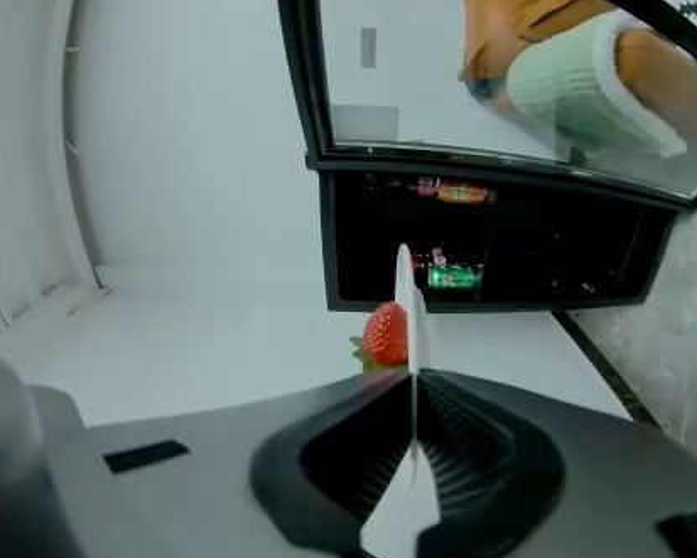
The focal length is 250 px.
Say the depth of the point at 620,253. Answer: ~19.8 inches
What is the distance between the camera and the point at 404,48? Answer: ~10.0 inches
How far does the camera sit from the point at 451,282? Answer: ~23.8 inches
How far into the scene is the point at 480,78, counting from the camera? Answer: ~10.9 inches
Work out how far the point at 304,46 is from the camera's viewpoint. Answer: ~9.9 inches
